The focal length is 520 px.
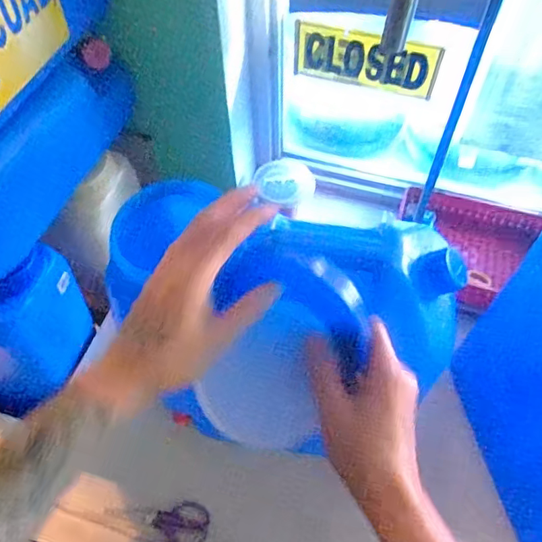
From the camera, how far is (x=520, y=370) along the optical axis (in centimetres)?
61.9

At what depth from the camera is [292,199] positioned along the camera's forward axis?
89.1 centimetres

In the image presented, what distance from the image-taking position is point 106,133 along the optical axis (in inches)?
30.13

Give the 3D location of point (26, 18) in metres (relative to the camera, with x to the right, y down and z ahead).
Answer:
(-0.249, -0.258, 0.528)

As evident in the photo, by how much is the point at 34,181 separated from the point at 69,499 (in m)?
0.41

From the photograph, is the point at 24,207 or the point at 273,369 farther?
the point at 24,207

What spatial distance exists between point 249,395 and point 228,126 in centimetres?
55.6

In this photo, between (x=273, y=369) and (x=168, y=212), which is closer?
(x=273, y=369)

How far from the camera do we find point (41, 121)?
63.7 cm

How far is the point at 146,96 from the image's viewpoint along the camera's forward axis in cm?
80.6

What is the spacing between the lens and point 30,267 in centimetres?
67.9

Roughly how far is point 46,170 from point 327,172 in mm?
489

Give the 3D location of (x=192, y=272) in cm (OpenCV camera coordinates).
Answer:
(-5.3, 0.1, 34.8)

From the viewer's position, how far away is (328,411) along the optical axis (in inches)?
14.42

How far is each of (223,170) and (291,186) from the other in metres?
0.12

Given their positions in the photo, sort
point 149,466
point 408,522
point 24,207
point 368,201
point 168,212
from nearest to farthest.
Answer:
point 408,522
point 168,212
point 24,207
point 149,466
point 368,201

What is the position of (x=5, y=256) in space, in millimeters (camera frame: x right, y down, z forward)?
(-326, -18, 633)

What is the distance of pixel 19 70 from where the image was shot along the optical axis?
53.9 cm

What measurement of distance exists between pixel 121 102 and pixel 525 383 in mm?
672

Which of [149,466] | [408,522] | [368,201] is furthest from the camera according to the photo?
[368,201]

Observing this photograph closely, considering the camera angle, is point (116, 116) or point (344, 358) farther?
point (116, 116)

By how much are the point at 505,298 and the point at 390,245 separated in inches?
9.70

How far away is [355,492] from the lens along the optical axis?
353mm
